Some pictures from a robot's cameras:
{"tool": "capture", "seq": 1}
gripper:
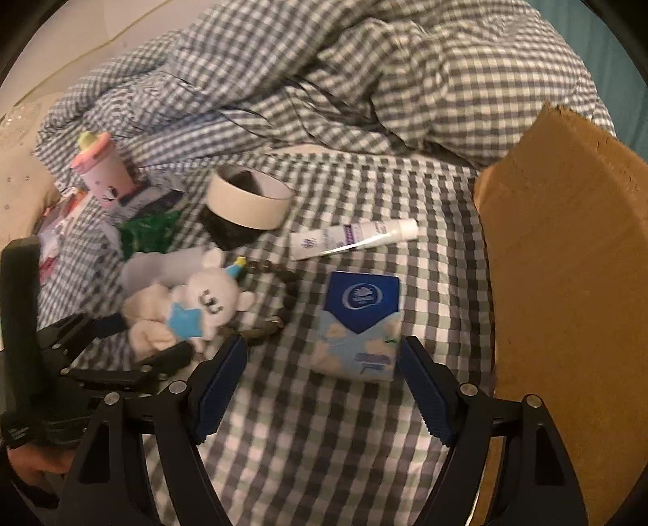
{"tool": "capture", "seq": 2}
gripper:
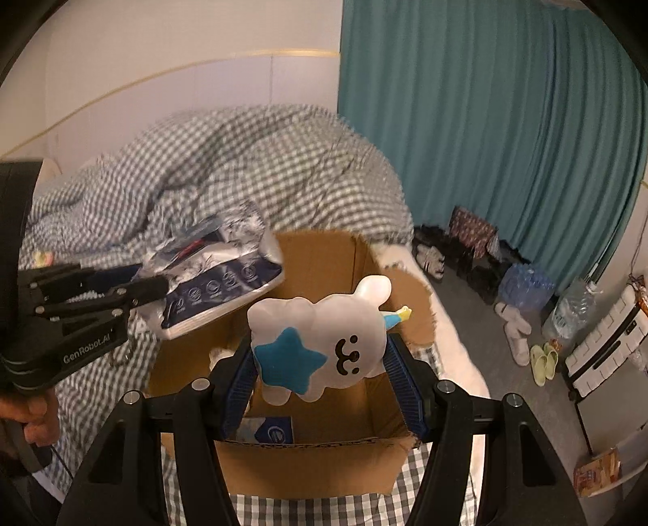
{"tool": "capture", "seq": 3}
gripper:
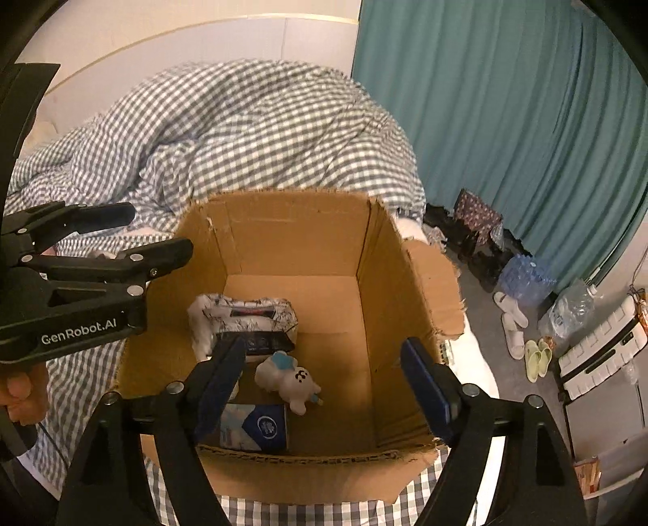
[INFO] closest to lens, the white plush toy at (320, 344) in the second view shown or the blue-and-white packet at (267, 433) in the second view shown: the white plush toy
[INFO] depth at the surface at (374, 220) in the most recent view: 30.8 centimeters
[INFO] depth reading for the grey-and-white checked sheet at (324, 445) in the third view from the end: 13.5 centimeters
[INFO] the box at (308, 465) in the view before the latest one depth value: 14.5 centimeters
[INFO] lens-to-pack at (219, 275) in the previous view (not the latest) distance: 17.3 centimeters
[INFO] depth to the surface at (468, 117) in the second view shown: 115.9 centimeters
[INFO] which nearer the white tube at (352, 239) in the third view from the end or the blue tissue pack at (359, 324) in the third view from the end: the blue tissue pack
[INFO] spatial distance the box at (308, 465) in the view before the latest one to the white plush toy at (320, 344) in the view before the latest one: 12.7 centimeters
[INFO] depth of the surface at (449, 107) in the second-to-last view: 112.1 centimeters
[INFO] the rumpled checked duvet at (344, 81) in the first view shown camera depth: 23.6 centimeters
